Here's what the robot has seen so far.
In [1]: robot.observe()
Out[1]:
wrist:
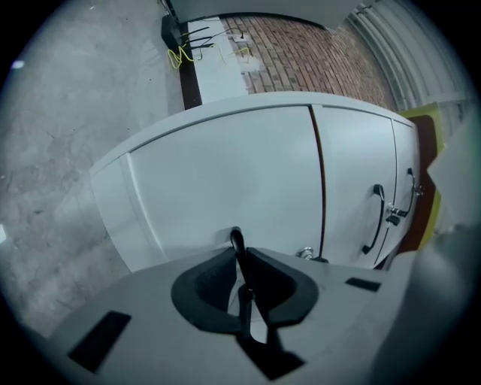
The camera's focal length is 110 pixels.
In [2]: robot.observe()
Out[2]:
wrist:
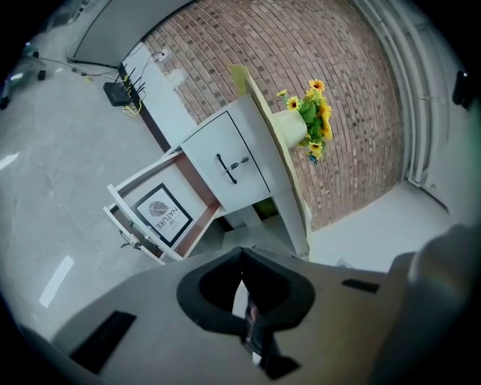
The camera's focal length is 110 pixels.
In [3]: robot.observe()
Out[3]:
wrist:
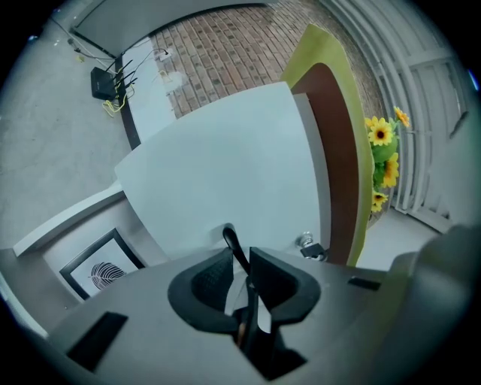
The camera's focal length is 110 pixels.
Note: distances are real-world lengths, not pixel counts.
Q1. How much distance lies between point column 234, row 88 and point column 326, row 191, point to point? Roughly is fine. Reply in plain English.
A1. That's roughly 75 cm.

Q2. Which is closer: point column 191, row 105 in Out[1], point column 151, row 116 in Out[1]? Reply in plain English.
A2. point column 151, row 116 in Out[1]

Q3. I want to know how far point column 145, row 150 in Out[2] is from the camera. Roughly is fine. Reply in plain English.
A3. Point column 145, row 150 in Out[2] sits about 66 cm away.

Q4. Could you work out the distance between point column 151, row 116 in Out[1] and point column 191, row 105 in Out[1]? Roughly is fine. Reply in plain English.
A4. Around 35 cm, point to point.

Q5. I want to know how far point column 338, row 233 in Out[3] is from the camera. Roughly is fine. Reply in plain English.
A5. Roughly 18 cm.

